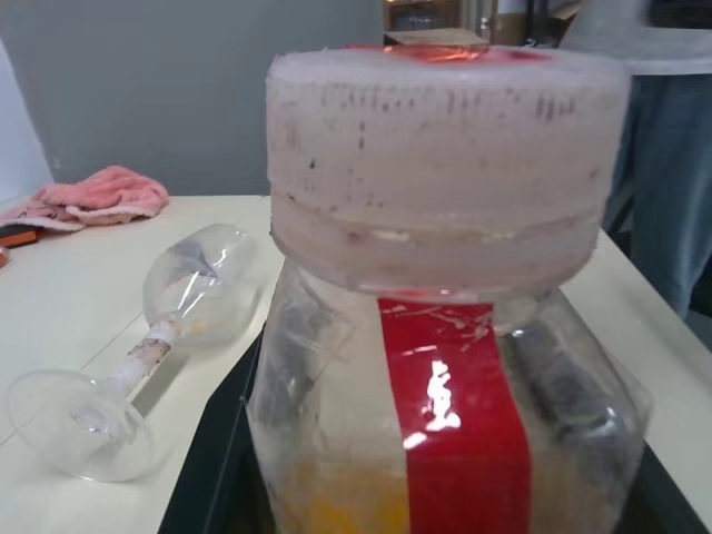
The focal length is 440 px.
Find the distance between the spot at (x=689, y=344) and the camera. A rough figure will do. Spell it out. twenty-seven centimetres
Depth to the spot at (x=175, y=393), please. A rough figure will do. Spell it out. twenty-six centimetres
Is the spot at (x=76, y=234) farther from the camera than the spot at (x=100, y=478), or is it the other way around? the spot at (x=76, y=234)
